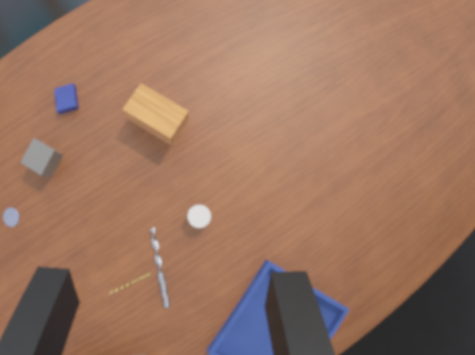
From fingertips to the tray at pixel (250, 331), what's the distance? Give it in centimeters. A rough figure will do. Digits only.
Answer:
31
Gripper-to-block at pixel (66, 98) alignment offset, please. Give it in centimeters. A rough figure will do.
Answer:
15 left and 0 up
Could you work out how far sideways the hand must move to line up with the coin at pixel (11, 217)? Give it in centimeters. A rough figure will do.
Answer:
23 left
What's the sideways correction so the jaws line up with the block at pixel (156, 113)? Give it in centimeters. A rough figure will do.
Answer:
4 left
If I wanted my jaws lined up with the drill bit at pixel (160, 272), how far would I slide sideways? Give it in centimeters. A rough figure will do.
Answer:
3 left
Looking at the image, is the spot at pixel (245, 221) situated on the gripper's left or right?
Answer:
right
